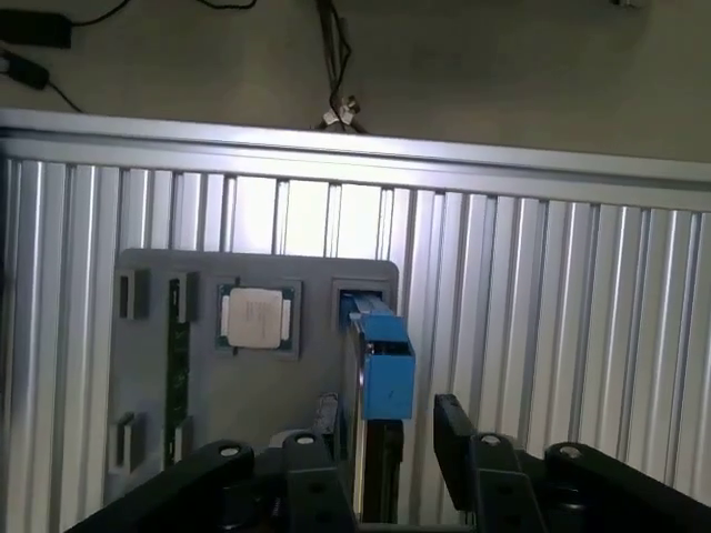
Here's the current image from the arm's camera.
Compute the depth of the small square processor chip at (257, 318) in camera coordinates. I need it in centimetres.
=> 30.8 cm
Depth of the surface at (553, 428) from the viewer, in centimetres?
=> 33.5 cm
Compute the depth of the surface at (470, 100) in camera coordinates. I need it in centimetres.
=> 114.2 cm
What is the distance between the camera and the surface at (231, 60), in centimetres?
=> 113.0 cm
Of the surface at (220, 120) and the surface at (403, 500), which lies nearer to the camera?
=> The surface at (403, 500)
